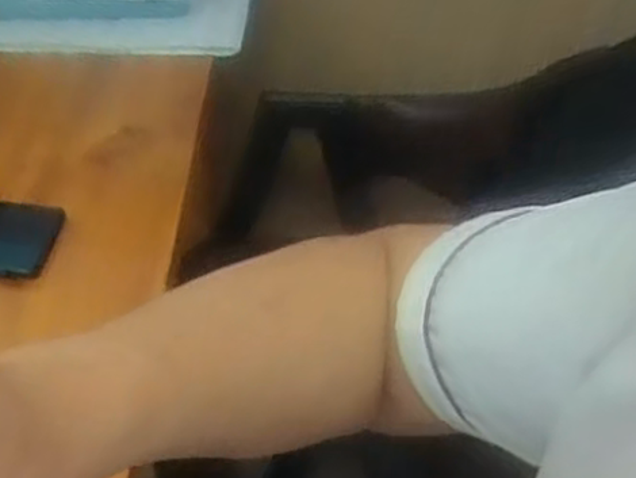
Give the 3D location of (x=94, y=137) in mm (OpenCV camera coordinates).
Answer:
(-204, -93, 825)

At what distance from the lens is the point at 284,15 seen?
1.46 m

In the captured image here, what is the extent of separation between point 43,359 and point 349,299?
15.2 centimetres

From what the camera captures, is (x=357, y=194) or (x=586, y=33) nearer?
(x=357, y=194)

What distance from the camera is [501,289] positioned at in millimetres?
391

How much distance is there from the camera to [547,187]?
1200 mm

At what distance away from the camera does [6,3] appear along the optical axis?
3.094ft

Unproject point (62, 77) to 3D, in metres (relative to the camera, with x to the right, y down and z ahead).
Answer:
(-0.243, -0.154, 0.863)

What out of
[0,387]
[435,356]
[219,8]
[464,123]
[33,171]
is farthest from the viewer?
[464,123]

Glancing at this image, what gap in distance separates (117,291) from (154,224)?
0.08 meters

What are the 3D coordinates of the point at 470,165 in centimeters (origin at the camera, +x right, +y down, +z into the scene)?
(18.3, -8.8, 117.3)

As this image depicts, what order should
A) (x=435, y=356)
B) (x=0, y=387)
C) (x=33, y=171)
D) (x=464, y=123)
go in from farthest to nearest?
1. (x=464, y=123)
2. (x=33, y=171)
3. (x=435, y=356)
4. (x=0, y=387)

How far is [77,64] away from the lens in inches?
34.97

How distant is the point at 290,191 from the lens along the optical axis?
1.24 meters

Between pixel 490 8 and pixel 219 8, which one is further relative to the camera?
pixel 490 8

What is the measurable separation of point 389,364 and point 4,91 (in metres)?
0.54

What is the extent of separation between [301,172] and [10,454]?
98.9 cm

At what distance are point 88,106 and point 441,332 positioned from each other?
53.4cm

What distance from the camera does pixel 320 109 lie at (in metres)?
1.13

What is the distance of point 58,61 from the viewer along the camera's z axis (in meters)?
0.89

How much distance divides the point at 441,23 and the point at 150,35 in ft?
2.27

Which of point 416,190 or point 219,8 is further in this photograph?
point 416,190

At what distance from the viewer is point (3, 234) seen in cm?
70.8
